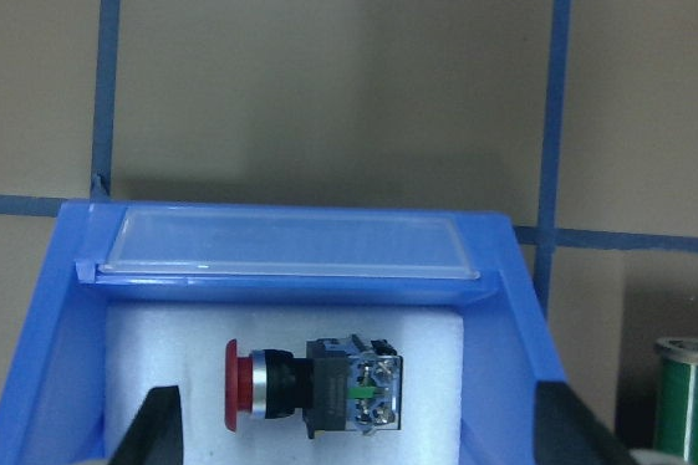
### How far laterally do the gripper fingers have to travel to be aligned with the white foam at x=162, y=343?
left: 8.1 centimeters

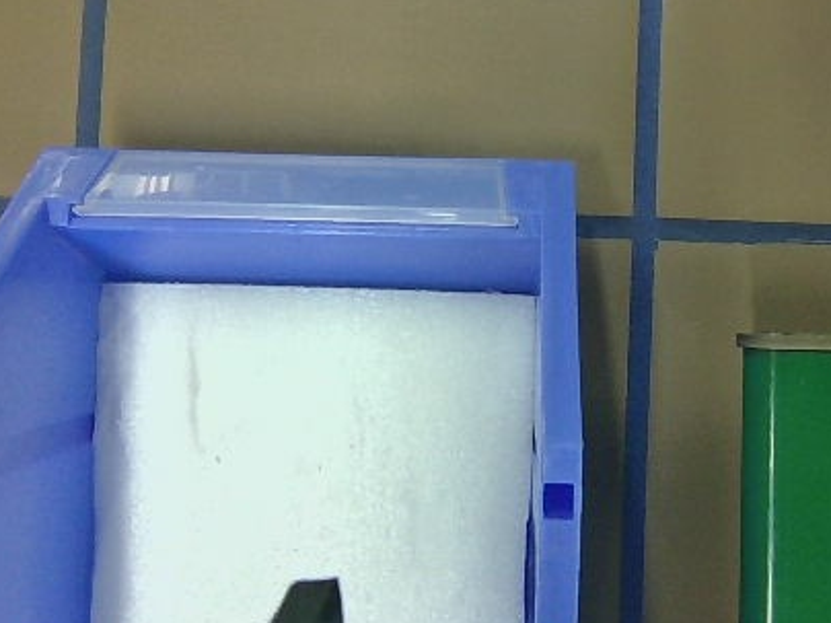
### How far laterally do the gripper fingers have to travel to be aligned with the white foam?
left: 11.6 centimeters

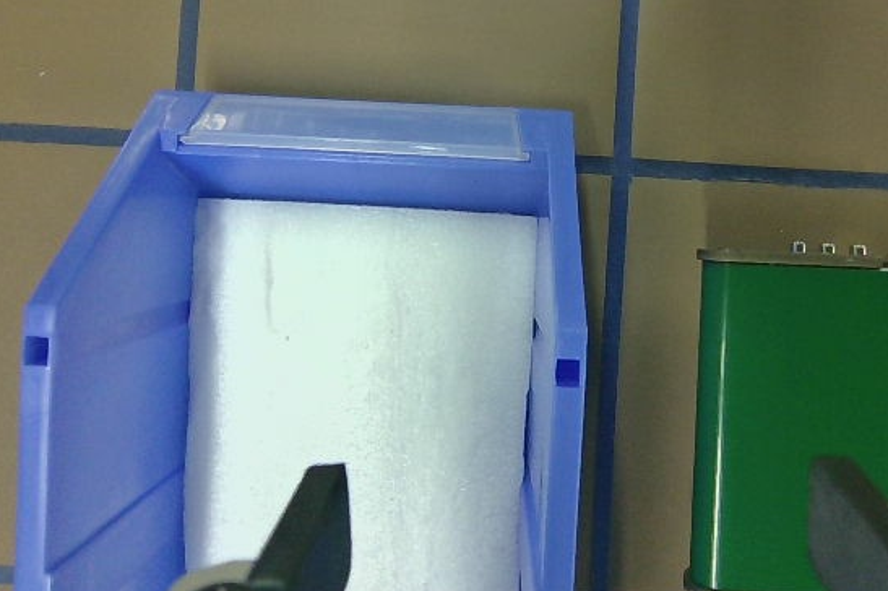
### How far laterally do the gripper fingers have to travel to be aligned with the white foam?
left: 8.9 centimeters

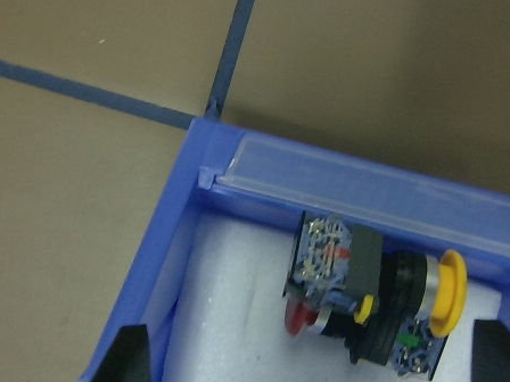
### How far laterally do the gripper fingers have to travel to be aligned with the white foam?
left: 3.0 centimeters

